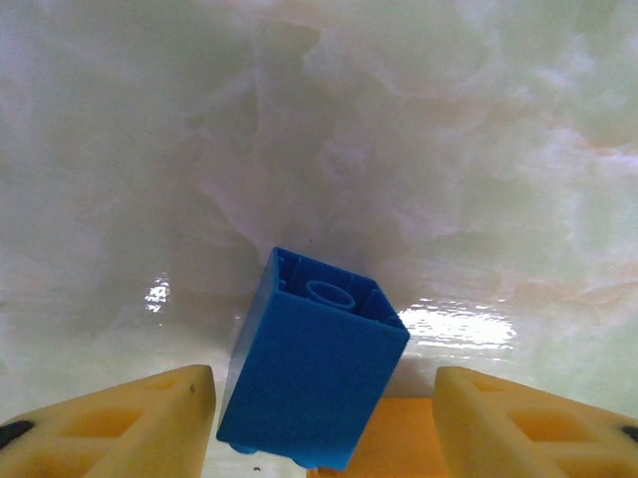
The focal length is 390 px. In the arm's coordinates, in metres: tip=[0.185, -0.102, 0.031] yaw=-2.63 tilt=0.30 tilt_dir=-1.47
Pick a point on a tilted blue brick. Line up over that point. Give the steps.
Tilted blue brick: pixel (310, 359)
Where the gripper would land: (323, 360)
Error right in the image ≈ -0.004 m
Error up in the image ≈ 0.008 m
Image right, in the arm's axes = (cos(yaw), sin(yaw)) = (cos(-2.63), sin(-2.63)) = (-0.872, -0.490)
Image up, in the arm's axes = (-sin(yaw), cos(yaw)) = (0.490, -0.872)
Move = error right × image right + error up × image up = -0.004 × (-0.872, -0.490) + 0.008 × (0.490, -0.872) = (0.007, -0.005) m
Goal = tip + move = (0.185, -0.102) + (0.007, -0.005) = (0.192, -0.107) m
Distance to move = √(0.007² + (-0.005)²) = 0.009 m
Lined up already (within 0.02 m)? 0.009 < 0.02, so yes
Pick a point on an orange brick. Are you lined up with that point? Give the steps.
Orange brick: pixel (404, 438)
Where the gripper would land: (323, 360)
Error right in the image ≈ 0.024 m
Error up in the image ≈ -0.028 m
Image right, in the arm's axes = (cos(yaw), sin(yaw)) = (cos(-2.63), sin(-2.63)) = (-0.872, -0.490)
Image up, in the arm's axes = (-sin(yaw), cos(yaw)) = (0.490, -0.872)
Move = error right × image right + error up × image up = 0.024 × (-0.872, -0.490) + (-0.028) × (0.490, -0.872) = (-0.035, 0.013) m
Goal = tip + move = (0.185, -0.102) + (-0.035, 0.013) = (0.150, -0.089) m
Distance to move = √((-0.035)² + 0.013²) = 0.037 m
Lined up (within 0.02 m)? 0.037 ≥ 0.02, so no
